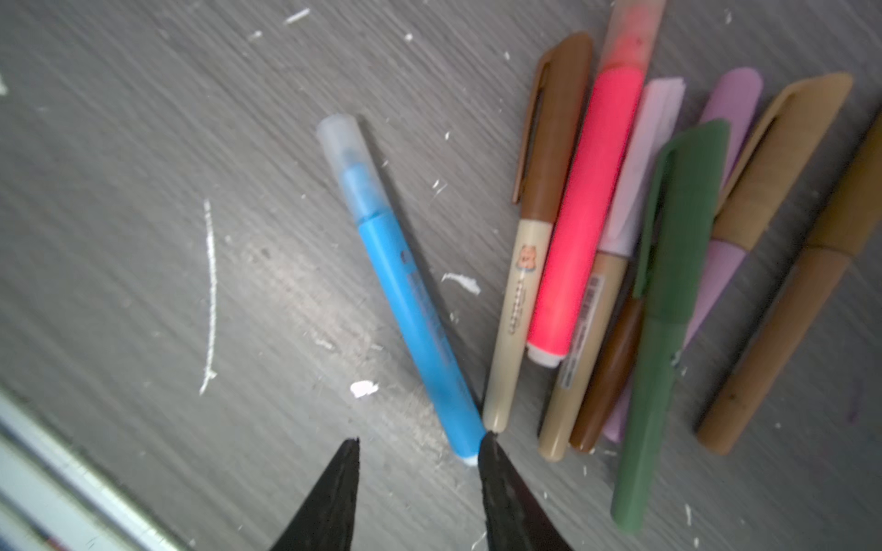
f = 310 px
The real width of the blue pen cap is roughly 14 mm.
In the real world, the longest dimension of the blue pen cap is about 38 mm.
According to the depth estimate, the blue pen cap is 113 mm from the camera.
